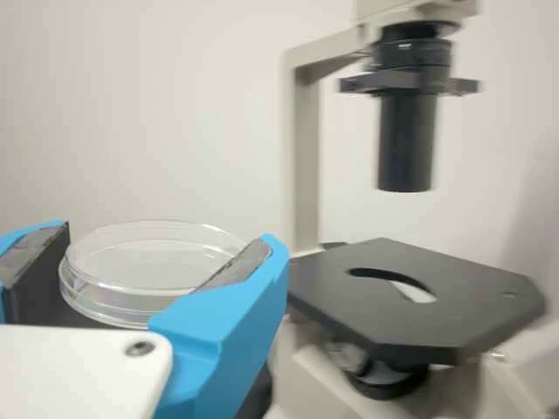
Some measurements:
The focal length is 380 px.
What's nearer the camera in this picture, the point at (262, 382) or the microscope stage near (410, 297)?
the microscope stage near (410, 297)
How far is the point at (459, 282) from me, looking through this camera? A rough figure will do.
307 mm
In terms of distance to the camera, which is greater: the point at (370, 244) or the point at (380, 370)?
the point at (370, 244)
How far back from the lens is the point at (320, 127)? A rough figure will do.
407 mm
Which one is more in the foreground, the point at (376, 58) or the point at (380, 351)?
the point at (380, 351)
